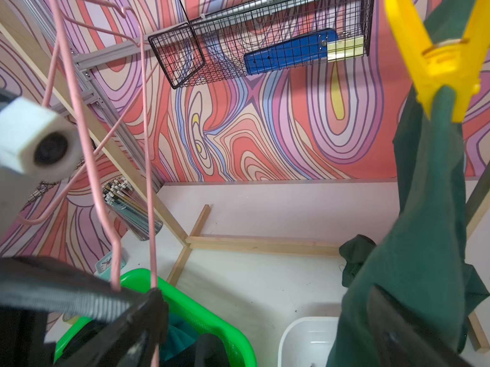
1. What is the lateral distance, with direction, from the gripper tips to the yellow clothespin near [442, 55] in inches? Use a full sentence.
Seen from the wrist camera, the yellow clothespin near [442, 55] is offset from the fingertips by 2.1 in to the right.
2. The yellow clothespin near [442, 55] - up or down from the gripper axis in the wrist image? Use a full sentence.
Judging by the wrist camera, the tool tip reaches alignment with the yellow clothespin near [442, 55] by moving up.
3. In the direction the gripper is pointing, how far off is the yellow clothespin near [442, 55] in inches? Use a full sentence.
In the gripper's forward direction, the gap from the tips to the yellow clothespin near [442, 55] measures 0.7 in.
